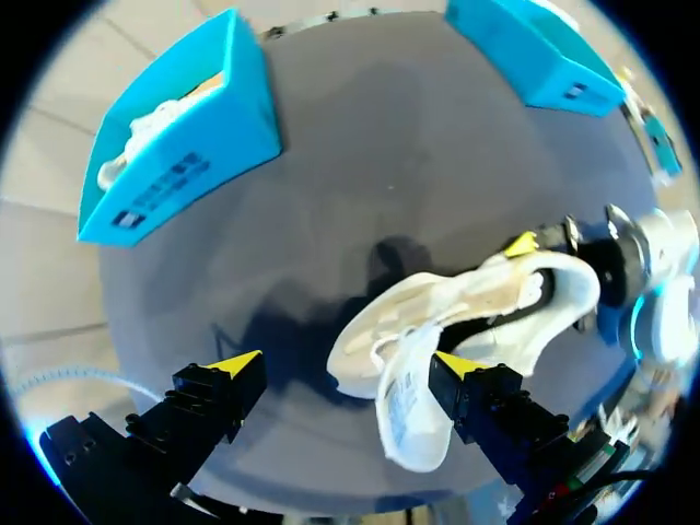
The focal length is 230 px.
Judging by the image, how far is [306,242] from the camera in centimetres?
26.7

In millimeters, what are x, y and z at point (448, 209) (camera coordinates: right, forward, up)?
(118, 248, 68)

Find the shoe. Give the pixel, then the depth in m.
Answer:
(492, 312), 0.145 m

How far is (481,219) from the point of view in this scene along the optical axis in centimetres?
24.3

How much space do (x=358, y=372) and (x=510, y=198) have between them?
0.276 m

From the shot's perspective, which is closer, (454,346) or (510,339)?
(510,339)

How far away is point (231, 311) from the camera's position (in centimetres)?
27.8

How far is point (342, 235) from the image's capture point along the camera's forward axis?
0.262 meters

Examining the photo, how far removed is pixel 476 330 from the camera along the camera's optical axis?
0.706 ft

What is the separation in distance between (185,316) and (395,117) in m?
0.419

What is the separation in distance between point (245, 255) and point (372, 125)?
236mm

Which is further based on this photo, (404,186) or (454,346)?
(404,186)

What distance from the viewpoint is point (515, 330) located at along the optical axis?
187 millimetres

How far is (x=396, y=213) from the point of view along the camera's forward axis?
255 millimetres

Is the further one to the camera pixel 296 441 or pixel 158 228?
pixel 158 228

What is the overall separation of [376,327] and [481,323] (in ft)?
0.387

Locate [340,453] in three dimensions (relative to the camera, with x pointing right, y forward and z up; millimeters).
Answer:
(-11, 259, -273)

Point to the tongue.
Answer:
[412,408]

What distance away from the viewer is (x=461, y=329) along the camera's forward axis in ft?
0.744
